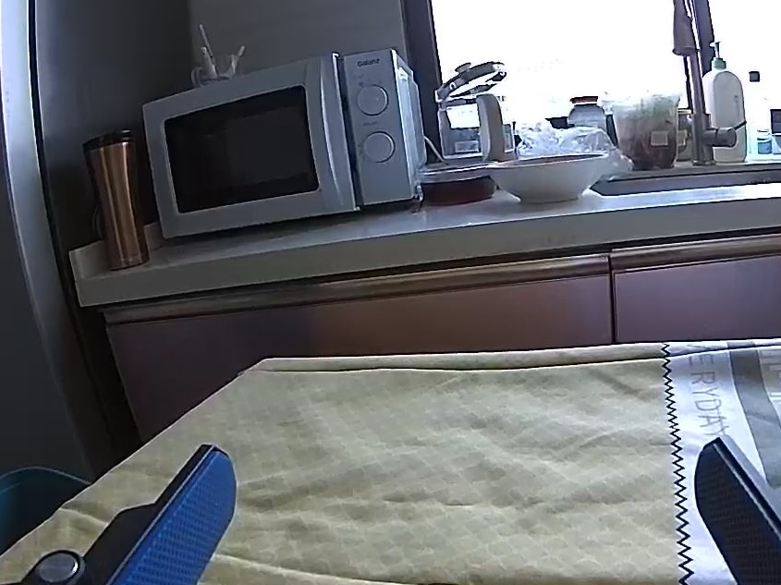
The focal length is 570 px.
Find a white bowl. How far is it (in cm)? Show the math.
Position in the image: (537, 180)
Edges: (497, 184), (601, 175)
Size in the image = √((601 − 497)² + (184 − 175)²) = 104 px
Real size ≈ 15.0 cm
Depth = focal length × real size / size in the image = 570 × 15.0 / 104 = 82.2 cm
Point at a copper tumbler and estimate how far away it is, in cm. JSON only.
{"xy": [111, 154], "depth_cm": 69.3}
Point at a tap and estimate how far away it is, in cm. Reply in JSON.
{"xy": [686, 38], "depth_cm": 86.2}
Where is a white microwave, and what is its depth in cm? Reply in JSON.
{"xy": [321, 134], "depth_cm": 78.8}
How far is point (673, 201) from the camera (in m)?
0.668
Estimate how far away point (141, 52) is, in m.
0.902
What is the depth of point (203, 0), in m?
1.092
